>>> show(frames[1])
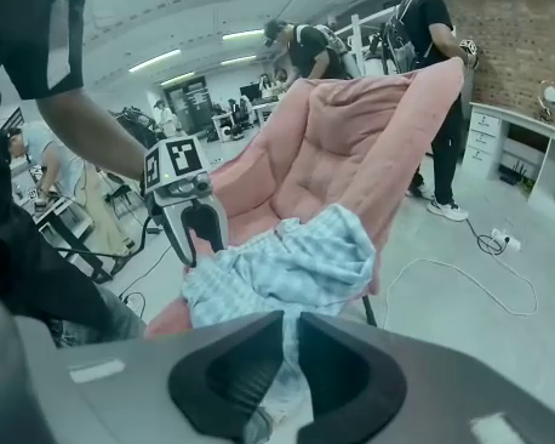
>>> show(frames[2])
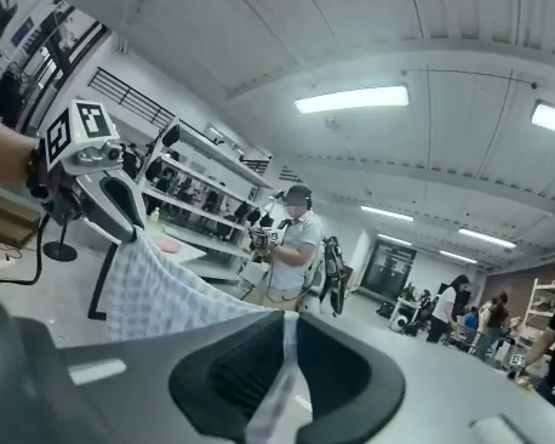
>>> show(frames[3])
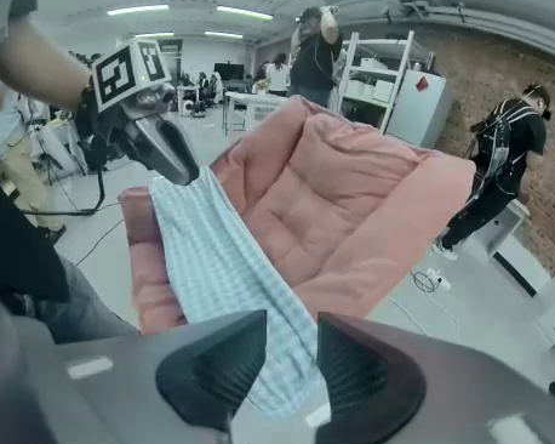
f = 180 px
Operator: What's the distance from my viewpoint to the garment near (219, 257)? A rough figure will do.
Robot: Around 0.39 metres.
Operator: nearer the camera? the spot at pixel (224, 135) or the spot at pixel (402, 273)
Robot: It looks like the spot at pixel (402, 273) is nearer.
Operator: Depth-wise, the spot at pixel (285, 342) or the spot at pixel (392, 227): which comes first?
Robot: The spot at pixel (285, 342), by the look of it.
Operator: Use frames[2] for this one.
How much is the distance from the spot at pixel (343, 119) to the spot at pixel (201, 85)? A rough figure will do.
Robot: The distance is about 2.37 metres.
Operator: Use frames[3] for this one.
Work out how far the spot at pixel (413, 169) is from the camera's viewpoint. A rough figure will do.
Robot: Approximately 0.34 metres.
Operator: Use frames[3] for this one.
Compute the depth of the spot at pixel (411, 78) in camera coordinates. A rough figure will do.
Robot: I'd say 1.49 metres.
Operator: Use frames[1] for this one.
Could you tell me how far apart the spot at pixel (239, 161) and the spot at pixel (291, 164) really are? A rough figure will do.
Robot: I'd say 0.20 metres.
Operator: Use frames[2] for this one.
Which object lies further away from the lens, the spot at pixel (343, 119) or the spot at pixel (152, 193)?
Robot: The spot at pixel (343, 119) is more distant.
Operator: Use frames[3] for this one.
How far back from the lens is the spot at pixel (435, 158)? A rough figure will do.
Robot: The depth is 0.30 metres.
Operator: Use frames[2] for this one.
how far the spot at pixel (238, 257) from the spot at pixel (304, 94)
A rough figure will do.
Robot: roughly 3.01 metres
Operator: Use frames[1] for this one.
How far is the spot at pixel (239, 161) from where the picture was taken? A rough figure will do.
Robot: The spot at pixel (239, 161) sits about 0.70 metres away.
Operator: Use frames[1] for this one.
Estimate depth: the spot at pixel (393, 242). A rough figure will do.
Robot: Looks like 0.98 metres.
